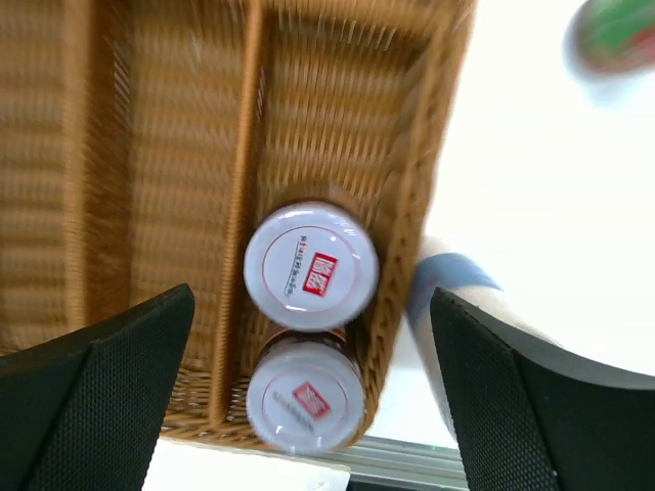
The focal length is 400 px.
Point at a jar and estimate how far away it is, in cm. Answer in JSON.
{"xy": [305, 391], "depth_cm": 20.4}
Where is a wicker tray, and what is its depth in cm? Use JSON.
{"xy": [162, 120], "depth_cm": 25.4}
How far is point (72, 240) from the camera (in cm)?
22.2
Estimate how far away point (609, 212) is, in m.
0.28
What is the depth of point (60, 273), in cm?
28.5
